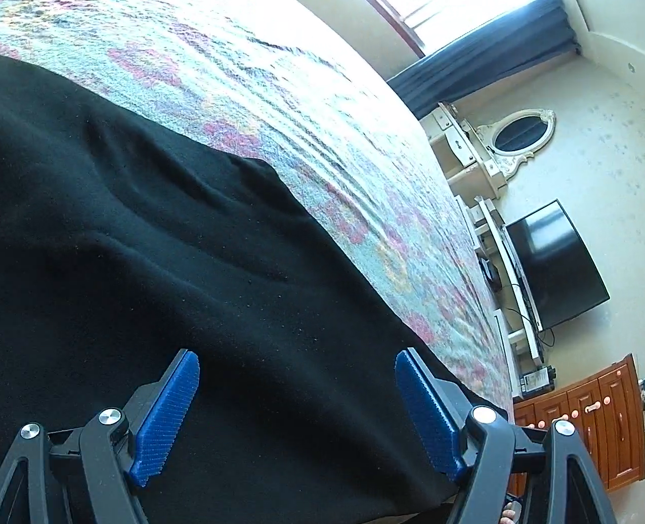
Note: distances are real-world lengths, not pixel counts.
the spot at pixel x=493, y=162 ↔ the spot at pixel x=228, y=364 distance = 2844 millimetres
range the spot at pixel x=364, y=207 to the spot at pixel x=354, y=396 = 256 millimetres
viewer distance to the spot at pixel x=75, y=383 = 90 millimetres
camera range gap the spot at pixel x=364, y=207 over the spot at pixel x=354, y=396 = 194 millimetres
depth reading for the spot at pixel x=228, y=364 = 146 millimetres
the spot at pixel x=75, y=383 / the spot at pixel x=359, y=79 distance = 1034 millimetres
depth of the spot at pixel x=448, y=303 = 510 millimetres
